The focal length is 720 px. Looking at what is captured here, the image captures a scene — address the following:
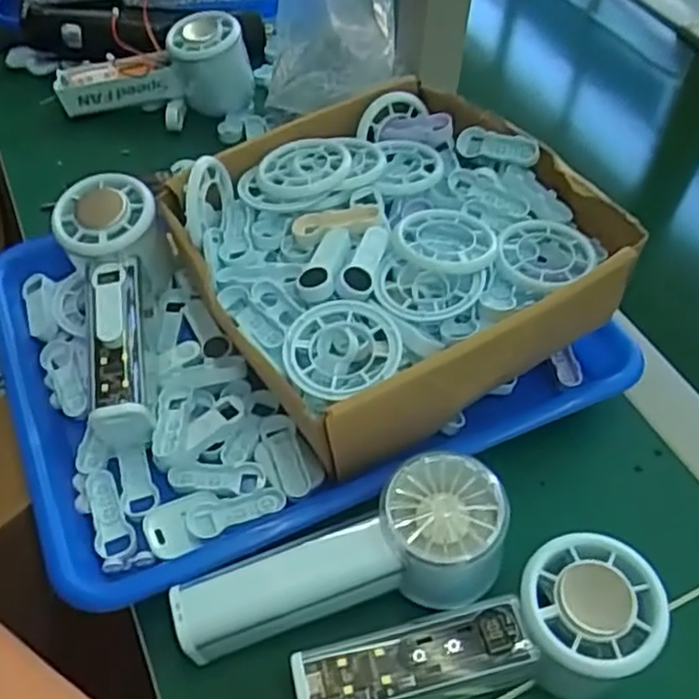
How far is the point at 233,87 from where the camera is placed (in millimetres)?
571

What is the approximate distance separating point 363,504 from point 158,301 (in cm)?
19.9

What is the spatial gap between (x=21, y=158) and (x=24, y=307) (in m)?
0.182

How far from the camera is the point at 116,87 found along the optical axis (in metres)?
0.561

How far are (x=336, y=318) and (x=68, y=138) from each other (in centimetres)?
34.2

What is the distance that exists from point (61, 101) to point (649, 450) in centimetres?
50.5

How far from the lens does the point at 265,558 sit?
32.3 cm

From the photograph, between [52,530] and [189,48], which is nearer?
[52,530]

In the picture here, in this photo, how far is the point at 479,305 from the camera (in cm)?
36.7

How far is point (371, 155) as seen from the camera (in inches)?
17.09

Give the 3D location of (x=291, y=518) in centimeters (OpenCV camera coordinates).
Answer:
(-2.8, 8.2, 35.1)

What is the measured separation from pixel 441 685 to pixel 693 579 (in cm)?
15.0

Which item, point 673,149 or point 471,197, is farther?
point 673,149

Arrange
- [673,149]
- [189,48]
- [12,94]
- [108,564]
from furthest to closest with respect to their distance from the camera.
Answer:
1. [673,149]
2. [12,94]
3. [189,48]
4. [108,564]

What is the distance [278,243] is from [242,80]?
23.1 centimetres

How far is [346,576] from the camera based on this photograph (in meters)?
0.316

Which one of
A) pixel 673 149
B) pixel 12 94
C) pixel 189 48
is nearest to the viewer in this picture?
pixel 189 48

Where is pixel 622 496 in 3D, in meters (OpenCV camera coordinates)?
(0.146, 0.079, 0.386)

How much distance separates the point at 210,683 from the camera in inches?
12.81

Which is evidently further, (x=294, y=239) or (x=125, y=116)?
(x=125, y=116)

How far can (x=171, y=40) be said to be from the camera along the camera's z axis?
21.80 inches

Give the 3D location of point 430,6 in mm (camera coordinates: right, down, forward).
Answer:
(60, -252, 529)

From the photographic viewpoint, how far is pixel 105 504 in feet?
1.219
